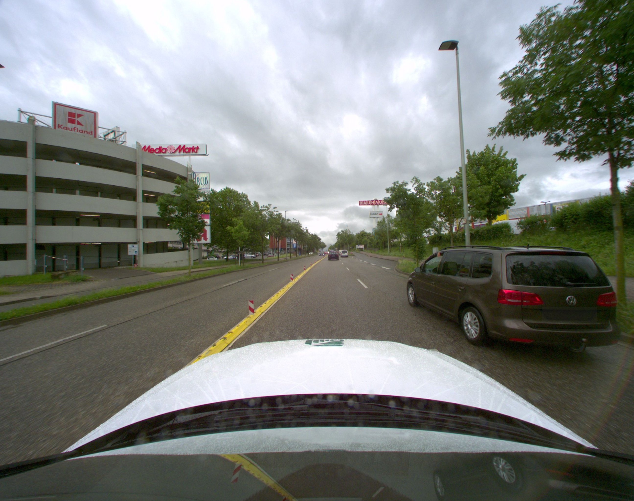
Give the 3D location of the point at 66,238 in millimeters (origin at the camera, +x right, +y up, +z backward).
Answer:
(-23125, 927, -21501)

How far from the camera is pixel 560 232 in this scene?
1609 centimetres

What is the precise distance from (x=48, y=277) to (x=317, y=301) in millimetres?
23354

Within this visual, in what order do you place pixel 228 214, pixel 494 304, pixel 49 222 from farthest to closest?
pixel 228 214 > pixel 49 222 > pixel 494 304

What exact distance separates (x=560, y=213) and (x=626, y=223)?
3252 mm

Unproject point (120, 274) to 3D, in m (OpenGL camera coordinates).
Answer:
(-17.21, -2.15, -20.29)

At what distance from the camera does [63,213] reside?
2258cm

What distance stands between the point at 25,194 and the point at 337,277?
27693 mm

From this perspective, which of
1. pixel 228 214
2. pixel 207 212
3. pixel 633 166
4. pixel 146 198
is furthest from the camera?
pixel 228 214

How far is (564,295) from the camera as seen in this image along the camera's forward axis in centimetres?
273

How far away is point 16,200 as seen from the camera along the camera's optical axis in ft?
65.4

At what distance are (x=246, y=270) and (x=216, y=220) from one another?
25277 mm

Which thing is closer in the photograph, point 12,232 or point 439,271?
point 439,271

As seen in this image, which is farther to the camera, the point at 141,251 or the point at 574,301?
the point at 141,251

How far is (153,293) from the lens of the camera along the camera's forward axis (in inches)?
421

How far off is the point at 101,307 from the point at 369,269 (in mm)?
15666

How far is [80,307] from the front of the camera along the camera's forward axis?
26.3 feet

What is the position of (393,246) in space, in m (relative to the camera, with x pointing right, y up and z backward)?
(18.14, 0.53, -59.65)

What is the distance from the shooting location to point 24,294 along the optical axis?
1146cm

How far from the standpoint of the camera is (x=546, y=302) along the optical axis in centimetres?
282

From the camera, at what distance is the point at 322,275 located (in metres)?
15.0

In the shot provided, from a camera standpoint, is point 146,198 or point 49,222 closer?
point 49,222

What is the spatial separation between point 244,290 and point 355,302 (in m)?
4.88
